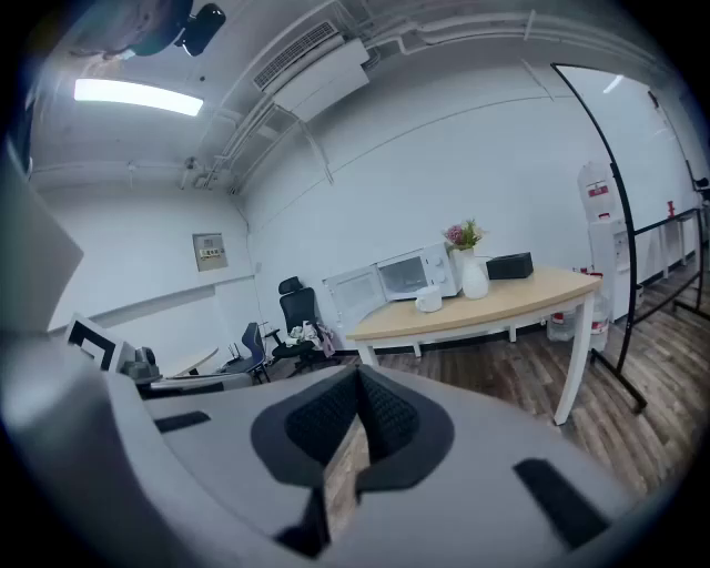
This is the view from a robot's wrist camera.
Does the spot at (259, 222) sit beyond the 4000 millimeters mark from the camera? Nope.
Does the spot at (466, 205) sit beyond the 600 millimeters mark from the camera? Yep.
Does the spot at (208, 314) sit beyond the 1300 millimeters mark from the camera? Yep.
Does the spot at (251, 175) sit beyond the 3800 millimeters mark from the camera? Nope.
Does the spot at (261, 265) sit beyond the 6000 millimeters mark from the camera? Nope.
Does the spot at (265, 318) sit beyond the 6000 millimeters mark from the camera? Nope.
